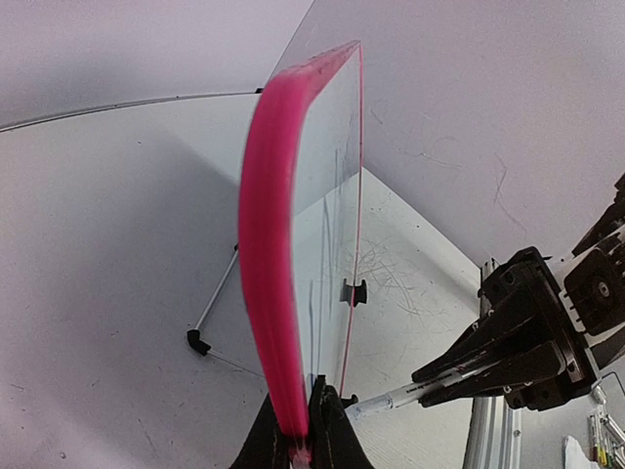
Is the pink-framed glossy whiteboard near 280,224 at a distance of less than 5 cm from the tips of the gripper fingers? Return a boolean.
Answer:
false
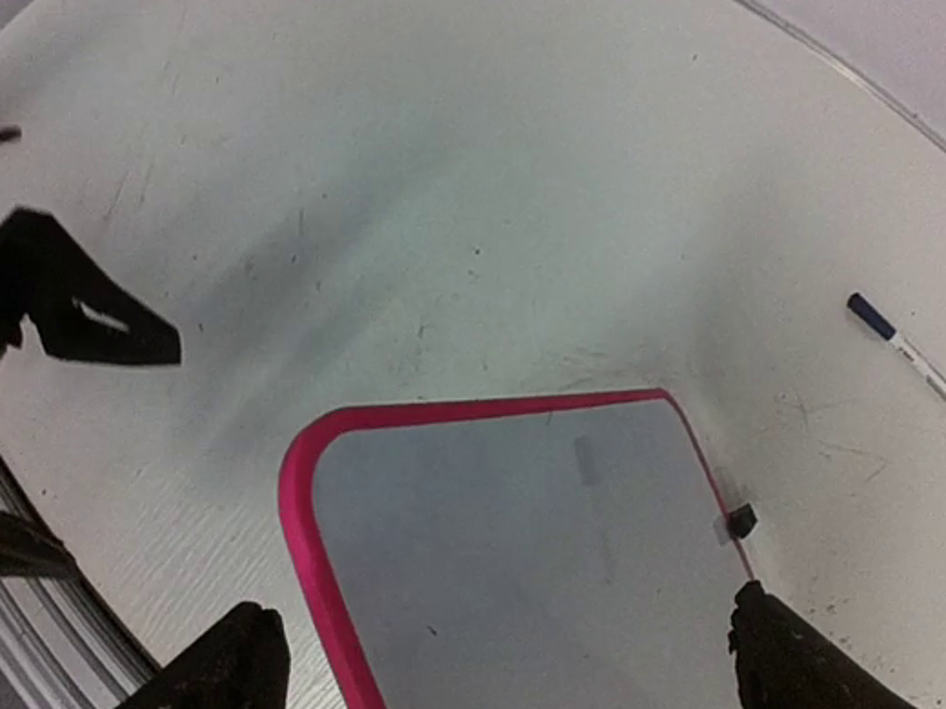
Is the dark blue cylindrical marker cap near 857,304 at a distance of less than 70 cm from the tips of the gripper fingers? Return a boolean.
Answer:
true
